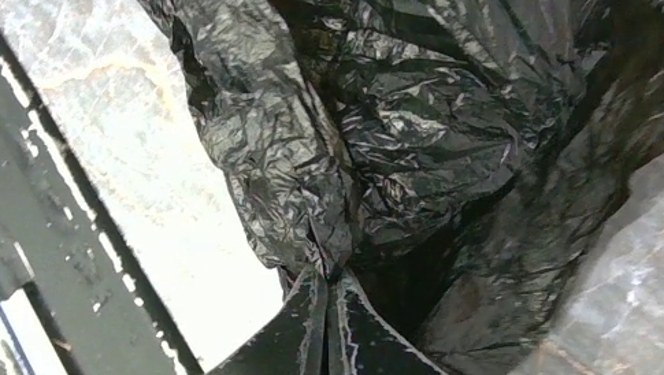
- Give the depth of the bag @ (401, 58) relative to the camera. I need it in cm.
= 15.5
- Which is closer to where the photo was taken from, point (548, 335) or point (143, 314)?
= point (548, 335)
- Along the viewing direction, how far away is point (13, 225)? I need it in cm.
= 24.6
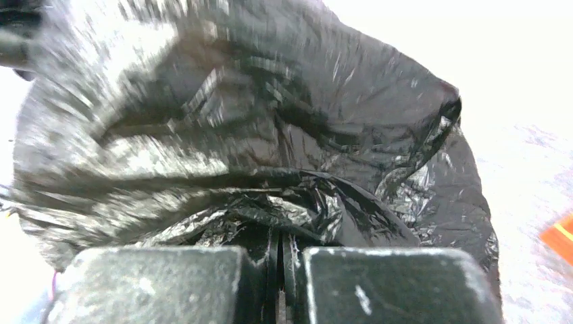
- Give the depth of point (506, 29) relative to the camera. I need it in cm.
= 55.5
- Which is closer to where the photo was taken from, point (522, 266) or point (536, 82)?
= point (522, 266)
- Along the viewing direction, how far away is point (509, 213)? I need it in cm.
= 49.4
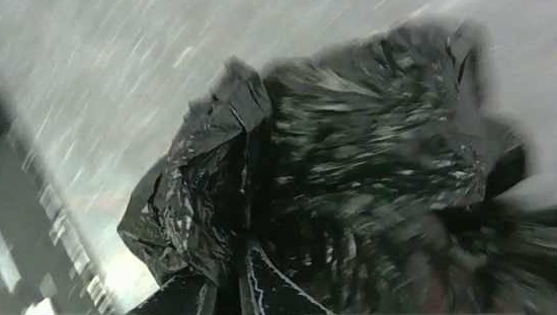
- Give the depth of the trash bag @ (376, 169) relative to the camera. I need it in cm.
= 17.6
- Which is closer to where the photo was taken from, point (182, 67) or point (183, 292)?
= point (183, 292)
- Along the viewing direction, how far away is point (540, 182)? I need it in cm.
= 32.6
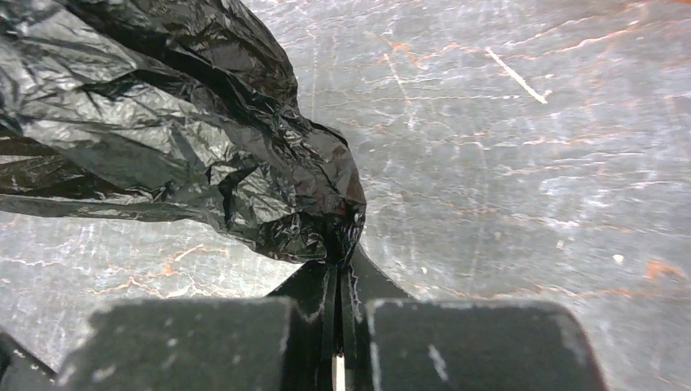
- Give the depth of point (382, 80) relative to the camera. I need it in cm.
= 31.8
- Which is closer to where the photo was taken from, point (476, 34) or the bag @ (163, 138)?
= bag @ (163, 138)
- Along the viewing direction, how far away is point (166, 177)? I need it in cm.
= 9.6
